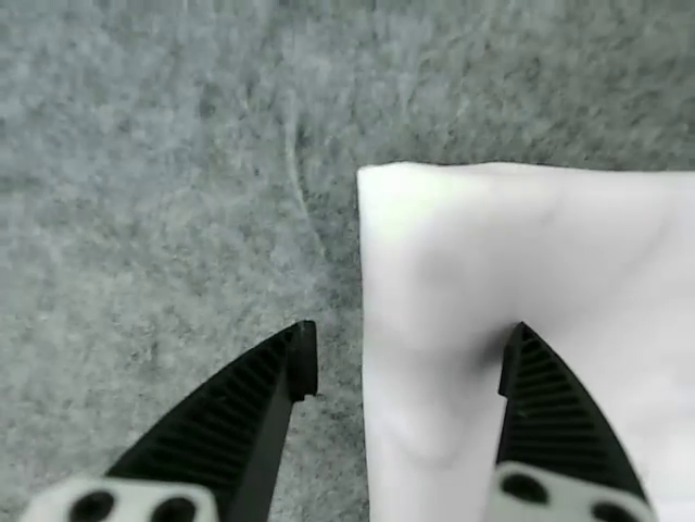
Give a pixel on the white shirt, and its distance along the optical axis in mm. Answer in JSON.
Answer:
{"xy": [521, 250], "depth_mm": 128}

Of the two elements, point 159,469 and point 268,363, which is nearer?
point 159,469

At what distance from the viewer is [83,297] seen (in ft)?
0.448

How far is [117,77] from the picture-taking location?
0.116m

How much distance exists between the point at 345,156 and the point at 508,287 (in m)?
0.056

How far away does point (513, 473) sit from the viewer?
7.7 centimetres

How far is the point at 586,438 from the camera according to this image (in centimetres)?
8.9

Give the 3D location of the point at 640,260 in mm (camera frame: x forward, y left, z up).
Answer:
(128, -79, -1)

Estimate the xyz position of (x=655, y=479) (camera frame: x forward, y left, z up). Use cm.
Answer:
(15.3, -10.0, -6.9)

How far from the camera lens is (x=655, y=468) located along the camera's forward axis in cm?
15.1

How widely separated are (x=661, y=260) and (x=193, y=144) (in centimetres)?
12.2

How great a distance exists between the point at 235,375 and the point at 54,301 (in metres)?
0.065

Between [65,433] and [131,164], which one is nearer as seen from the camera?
[131,164]

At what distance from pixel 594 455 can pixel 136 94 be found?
0.121m

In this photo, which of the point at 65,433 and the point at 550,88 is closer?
the point at 550,88

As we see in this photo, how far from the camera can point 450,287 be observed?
0.430 ft

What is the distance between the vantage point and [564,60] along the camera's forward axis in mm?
118

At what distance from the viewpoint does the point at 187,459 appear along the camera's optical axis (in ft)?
0.277
